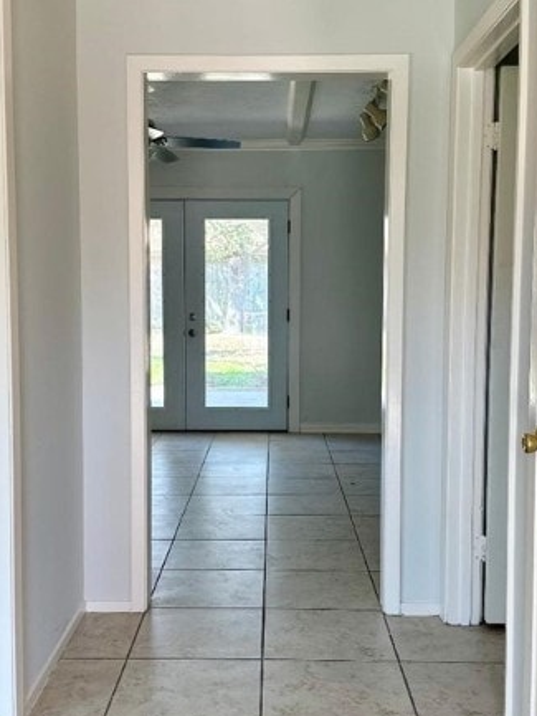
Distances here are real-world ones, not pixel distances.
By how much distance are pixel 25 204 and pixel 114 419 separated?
3.27 ft

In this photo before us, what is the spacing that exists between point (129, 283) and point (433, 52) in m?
1.43

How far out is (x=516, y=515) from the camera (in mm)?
2059

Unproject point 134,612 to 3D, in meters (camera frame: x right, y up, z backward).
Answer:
(-0.53, -1.00, -2.98)

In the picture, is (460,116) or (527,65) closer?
(527,65)

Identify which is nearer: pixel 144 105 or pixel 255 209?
pixel 144 105

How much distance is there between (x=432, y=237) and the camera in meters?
2.88

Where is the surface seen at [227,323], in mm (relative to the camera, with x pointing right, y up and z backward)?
(-362, 304, -6533)

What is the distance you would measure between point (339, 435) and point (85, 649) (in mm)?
4023

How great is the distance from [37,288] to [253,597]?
1598 millimetres

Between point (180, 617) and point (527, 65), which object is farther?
point (180, 617)

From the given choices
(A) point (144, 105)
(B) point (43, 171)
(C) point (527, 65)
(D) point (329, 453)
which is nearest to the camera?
(C) point (527, 65)

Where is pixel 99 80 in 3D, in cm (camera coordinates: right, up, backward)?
(-64, 105, -280)

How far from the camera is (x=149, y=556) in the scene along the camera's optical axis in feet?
9.99

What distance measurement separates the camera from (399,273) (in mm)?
2878

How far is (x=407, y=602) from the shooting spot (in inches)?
118

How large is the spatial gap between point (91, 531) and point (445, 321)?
159 centimetres

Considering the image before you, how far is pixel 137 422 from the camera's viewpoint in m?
2.93

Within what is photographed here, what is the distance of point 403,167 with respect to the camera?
2.84 metres

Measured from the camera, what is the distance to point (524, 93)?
197cm

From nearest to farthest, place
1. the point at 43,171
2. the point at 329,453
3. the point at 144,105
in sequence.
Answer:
1. the point at 43,171
2. the point at 144,105
3. the point at 329,453

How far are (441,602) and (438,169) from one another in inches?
65.2

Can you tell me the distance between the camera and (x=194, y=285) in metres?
6.47
